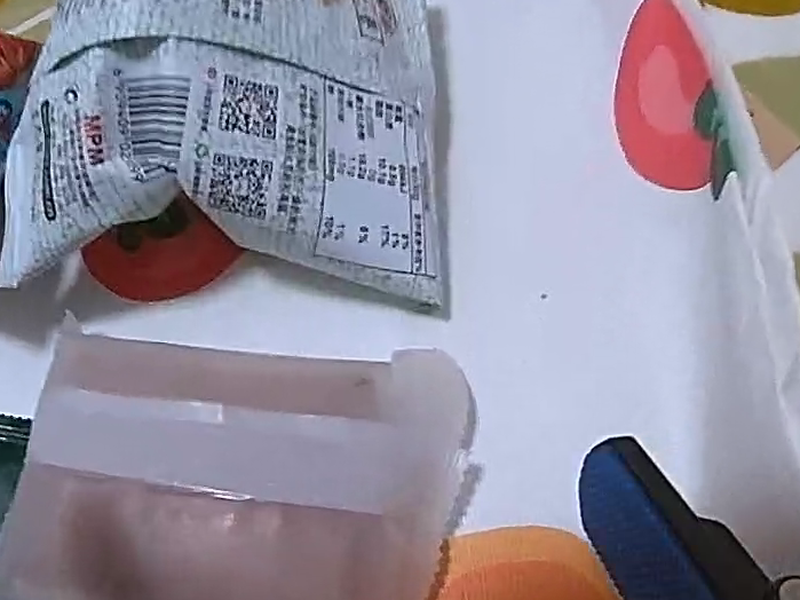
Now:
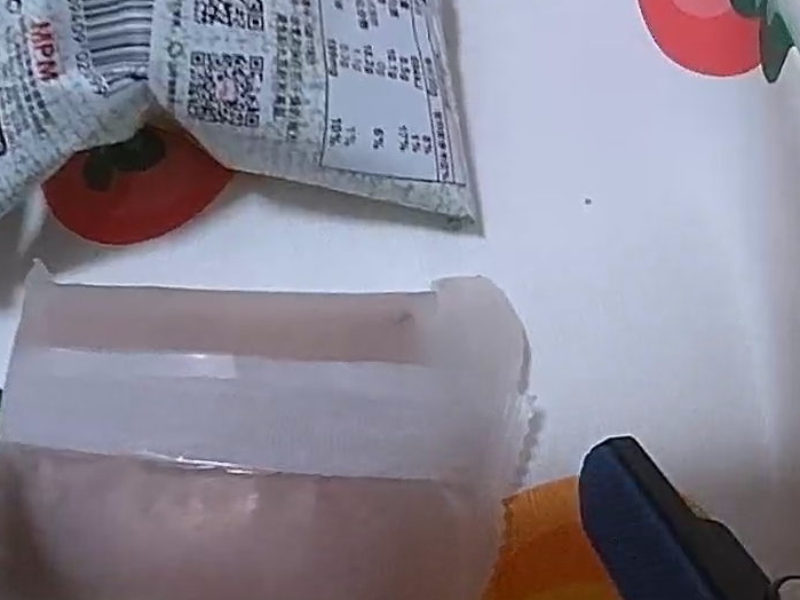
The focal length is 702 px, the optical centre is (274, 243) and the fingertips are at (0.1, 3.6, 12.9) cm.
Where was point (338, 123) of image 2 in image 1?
[330, 220]
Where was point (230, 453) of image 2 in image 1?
[215, 481]
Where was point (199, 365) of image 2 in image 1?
[195, 411]
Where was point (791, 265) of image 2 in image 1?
[709, 361]
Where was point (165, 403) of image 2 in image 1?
[165, 439]
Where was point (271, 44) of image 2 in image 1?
[280, 151]
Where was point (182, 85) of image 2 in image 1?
[205, 180]
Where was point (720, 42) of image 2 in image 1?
[680, 159]
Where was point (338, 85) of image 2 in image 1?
[333, 188]
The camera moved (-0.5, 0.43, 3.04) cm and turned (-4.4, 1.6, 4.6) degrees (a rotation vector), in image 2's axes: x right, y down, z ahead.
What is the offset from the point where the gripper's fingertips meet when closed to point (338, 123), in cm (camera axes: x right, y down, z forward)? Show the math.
In image 1: (330, 220)
Lens distortion: small
With the camera's turn undone = (330, 220) rotated by (4.4, -1.6, -4.6) degrees = (306, 162)
Shift in y = 162 - 123 = 39 px
Pixels from centre = 162 - 243 = -81 px
Depth = (focal length × move down - pixels from centre × move ahead) / shift = (702 × 0.43 - (-81) × 3.04) / 39 = (301.86 - (-246.24)) / 39 = 548.1 / 39 = 14.1 cm
Right of the camera = (x - centre x) × depth / focal length = (338 - 274) × 14.1 / 702 = 1.3 cm
Down from the camera = (y - centre y) × depth / focal length = (123 - 243) × 14.1 / 702 = -2.4 cm
From the fingertips = (right, down, depth) - fingertips = (1.3, -2.4, 14.1) - (0.1, 3.6, 12.9) = (1.2, -6.0, 1.2) cm
If I closed now, would that point be between the fingertips? no
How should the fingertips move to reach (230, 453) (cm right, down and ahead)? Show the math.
In image 1: (215, 481)
Lens distortion: too large to triangulate
Depth ≈ 11.3 cm
Right of the camera = (x - centre x) × depth / focal length = (230 - 274) × 11.3 / 702 = -0.7 cm
Down from the camera = (y - centre y) × depth / focal length = (453 - 243) × 11.3 / 702 = 3.4 cm
From the fingertips = (right, down, depth) - fingertips = (-0.7, 3.4, 11.3) - (0.1, 3.6, 12.9) = (-0.8, -0.2, -1.6) cm
If I closed now, would that point be between the fingertips? yes
